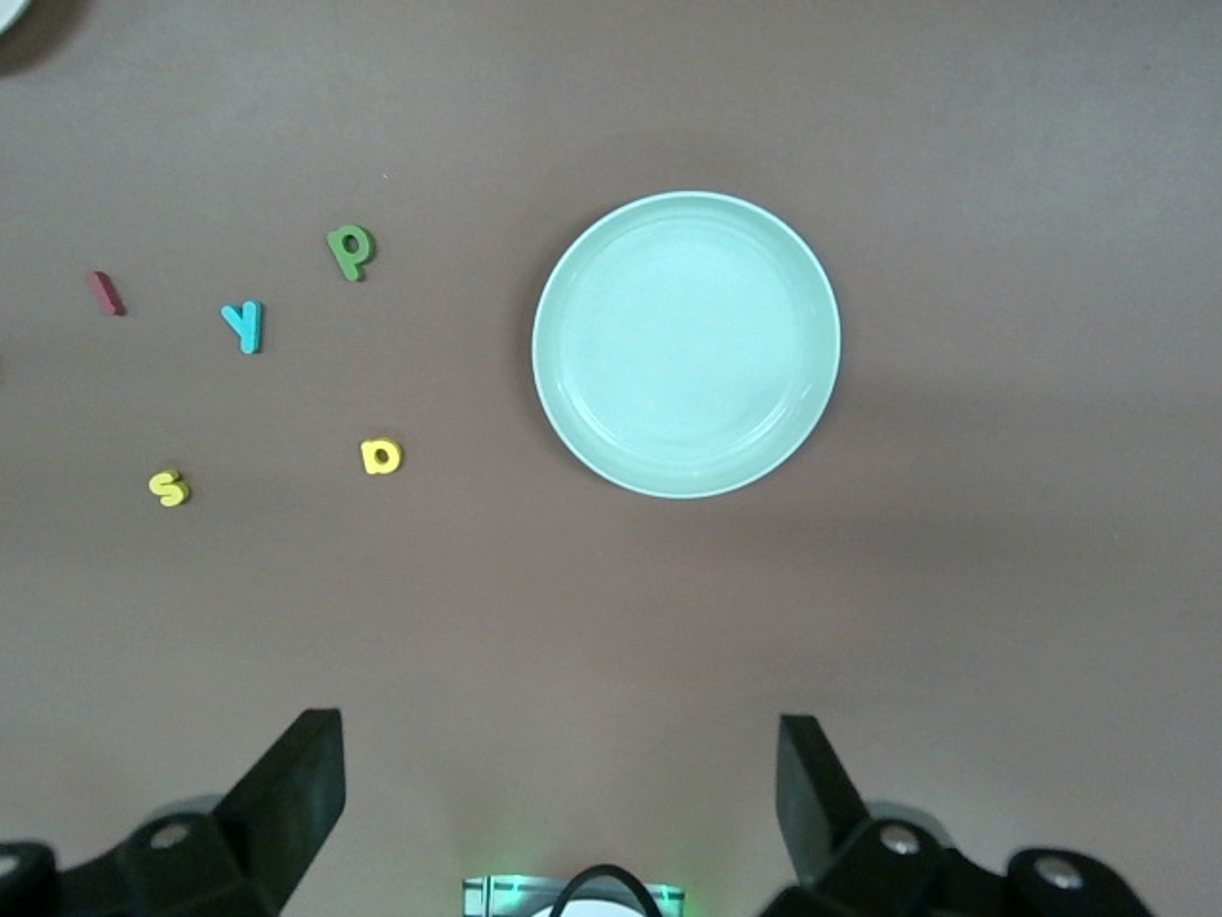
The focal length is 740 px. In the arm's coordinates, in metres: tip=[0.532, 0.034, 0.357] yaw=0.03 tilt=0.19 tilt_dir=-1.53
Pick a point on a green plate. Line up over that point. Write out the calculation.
Green plate: at (684, 344)
Going straight down, the gripper lands at: (592, 395)
Offset right in the image ≈ 0.062 m
Offset up in the image ≈ 0.033 m
Image right, in the arm's axes = (cos(yaw), sin(yaw)) = (cos(0.03), sin(0.03)) = (1.000, 0.030)
Image up, in the arm's axes = (-sin(yaw), cos(yaw)) = (-0.030, 1.000)
Move = offset right * image right + offset up * image up = 0.062 * (1.000, 0.030) + 0.033 * (-0.030, 1.000) = (0.061, 0.035) m
Goal = tip + move = (0.532, 0.034) + (0.061, 0.035) = (0.593, 0.069) m
Length of the move = sqrt(0.061^2 + 0.035^2) = 0.070 m
Already lined up (within 0.02 m)? 0.070 >= 0.02, so no
